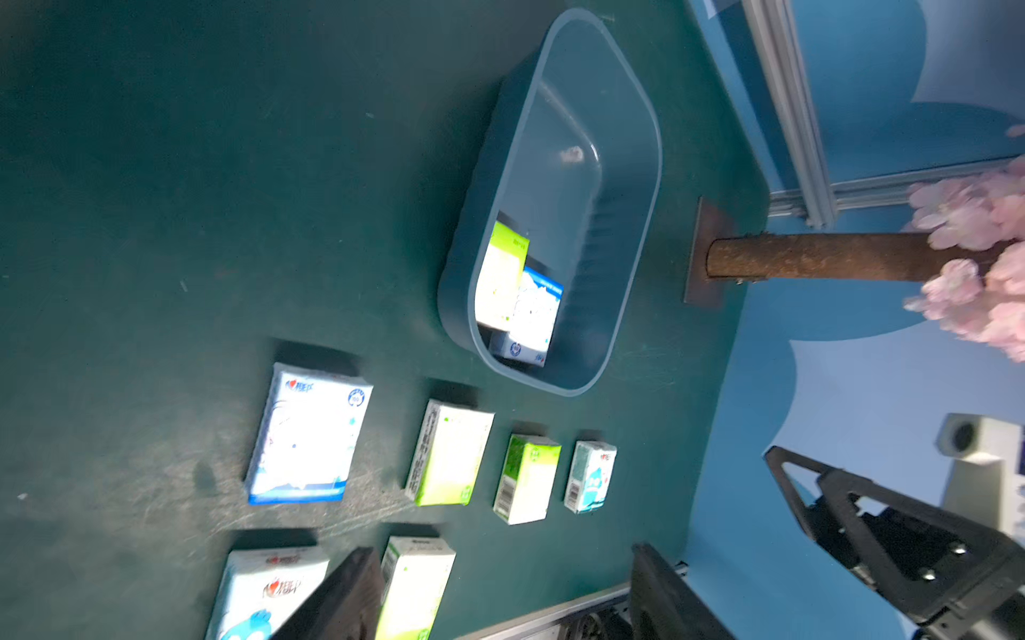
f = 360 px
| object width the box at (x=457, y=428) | 5.2 centimetres |
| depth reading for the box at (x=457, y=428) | 27.6 centimetres |
